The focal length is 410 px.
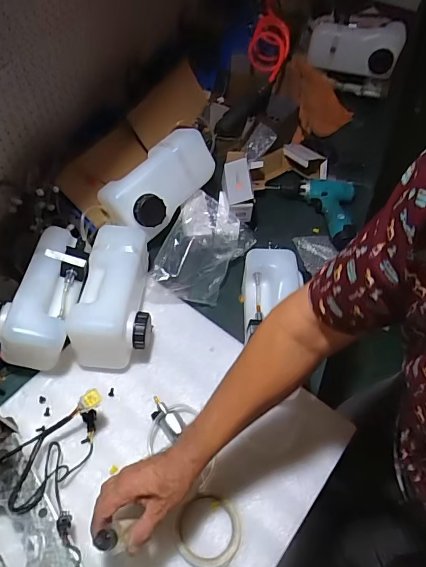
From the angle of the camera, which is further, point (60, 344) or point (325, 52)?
point (325, 52)

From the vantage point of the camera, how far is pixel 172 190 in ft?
3.031

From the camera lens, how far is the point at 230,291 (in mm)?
895

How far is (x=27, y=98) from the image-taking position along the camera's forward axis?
849mm

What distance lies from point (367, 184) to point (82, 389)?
2.801 feet

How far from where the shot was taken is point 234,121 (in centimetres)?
109.5

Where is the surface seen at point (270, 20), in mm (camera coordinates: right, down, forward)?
(170, -782, 1230)

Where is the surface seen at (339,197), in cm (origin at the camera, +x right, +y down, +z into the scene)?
(31.9, -21.7, 104.5)

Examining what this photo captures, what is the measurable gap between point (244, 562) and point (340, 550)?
0.627 m

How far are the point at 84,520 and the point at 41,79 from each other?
0.846 m

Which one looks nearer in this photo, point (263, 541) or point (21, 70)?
point (263, 541)

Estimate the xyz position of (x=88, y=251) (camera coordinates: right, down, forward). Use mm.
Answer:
(-246, -63, 816)

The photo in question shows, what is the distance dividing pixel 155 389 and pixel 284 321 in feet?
1.194

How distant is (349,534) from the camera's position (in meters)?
1.101

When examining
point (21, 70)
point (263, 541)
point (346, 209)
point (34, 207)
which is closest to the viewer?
point (263, 541)

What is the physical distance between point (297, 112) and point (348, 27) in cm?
31.5

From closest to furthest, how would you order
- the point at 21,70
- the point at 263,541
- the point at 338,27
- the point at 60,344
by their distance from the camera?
the point at 263,541
the point at 60,344
the point at 21,70
the point at 338,27

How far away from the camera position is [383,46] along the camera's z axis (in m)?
1.207

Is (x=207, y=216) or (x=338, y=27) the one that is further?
(x=338, y=27)

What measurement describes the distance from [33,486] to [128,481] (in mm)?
206

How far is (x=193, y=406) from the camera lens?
2.412 feet

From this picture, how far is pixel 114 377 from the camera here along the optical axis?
762 mm

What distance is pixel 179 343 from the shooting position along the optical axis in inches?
32.13
